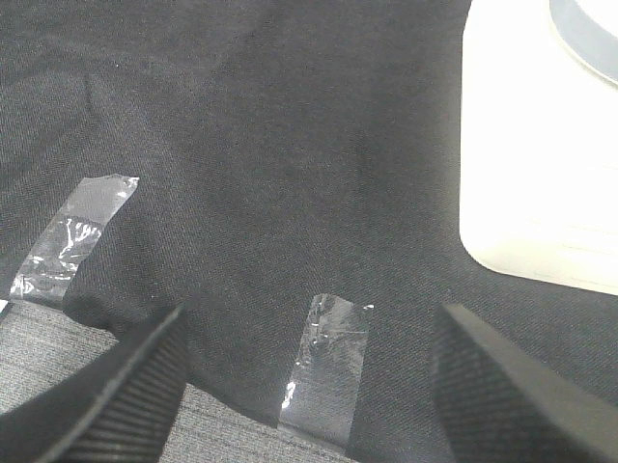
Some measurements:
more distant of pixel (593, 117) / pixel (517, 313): Pixel (517, 313)
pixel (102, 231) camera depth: 36.1 cm
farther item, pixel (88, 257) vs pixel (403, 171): Pixel (403, 171)
